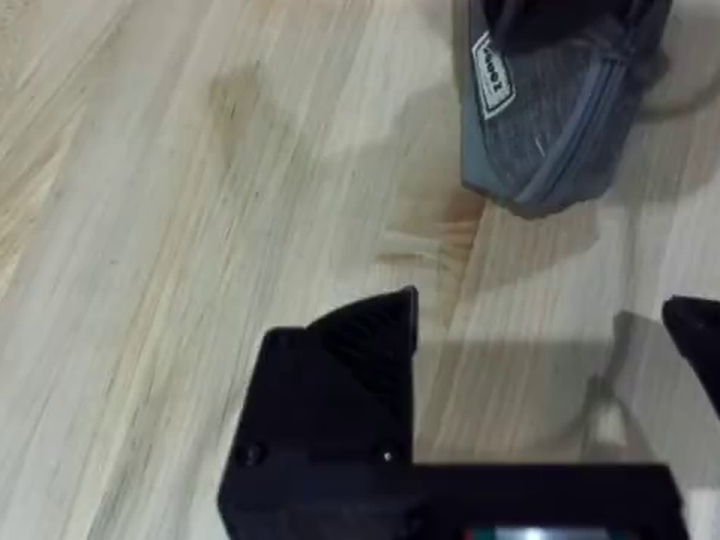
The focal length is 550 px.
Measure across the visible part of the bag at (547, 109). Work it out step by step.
Physical size ≈ 8.1 cm
Endpoints: (461, 109), (636, 109)
Size in pixels = 636 - 461 = 175 px
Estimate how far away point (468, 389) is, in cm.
26.5
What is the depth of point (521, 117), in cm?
23.3
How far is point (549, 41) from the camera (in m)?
0.219
